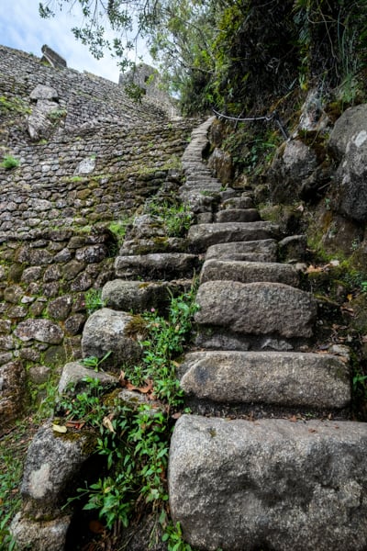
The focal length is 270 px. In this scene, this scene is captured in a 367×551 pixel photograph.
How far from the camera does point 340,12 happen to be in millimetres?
2072

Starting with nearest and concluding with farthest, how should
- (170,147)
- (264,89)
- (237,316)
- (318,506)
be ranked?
1. (318,506)
2. (237,316)
3. (264,89)
4. (170,147)

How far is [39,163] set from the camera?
5.68 metres

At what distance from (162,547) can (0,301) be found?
2.97 metres

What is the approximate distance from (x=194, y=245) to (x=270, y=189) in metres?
1.18

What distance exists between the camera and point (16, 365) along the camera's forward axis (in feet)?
8.41

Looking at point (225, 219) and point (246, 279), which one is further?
point (225, 219)

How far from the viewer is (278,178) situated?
2.74m

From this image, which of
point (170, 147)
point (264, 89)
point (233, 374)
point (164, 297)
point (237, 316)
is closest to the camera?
point (233, 374)

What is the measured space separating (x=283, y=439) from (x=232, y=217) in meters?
2.13

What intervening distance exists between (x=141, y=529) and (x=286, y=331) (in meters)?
1.10

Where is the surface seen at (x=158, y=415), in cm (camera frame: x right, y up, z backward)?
(-11, -62, -119)

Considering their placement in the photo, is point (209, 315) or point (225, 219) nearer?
point (209, 315)

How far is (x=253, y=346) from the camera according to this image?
5.05 feet

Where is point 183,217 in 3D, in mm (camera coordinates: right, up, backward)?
(5, 610, -2803)

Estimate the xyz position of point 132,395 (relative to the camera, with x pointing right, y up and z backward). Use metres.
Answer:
(-0.26, -0.60, -1.35)

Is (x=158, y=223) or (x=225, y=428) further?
(x=158, y=223)

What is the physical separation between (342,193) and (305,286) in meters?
0.71

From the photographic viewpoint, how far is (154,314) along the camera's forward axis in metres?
1.79

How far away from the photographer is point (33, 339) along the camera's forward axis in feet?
8.84

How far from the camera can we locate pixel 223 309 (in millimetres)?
1603

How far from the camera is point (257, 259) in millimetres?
2055

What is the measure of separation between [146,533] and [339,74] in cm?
327
